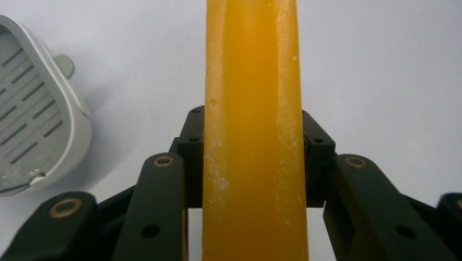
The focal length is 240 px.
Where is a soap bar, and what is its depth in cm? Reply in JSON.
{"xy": [254, 203], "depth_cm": 7.1}
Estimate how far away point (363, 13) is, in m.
0.248
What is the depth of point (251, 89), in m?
0.077
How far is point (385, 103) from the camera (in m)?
0.229
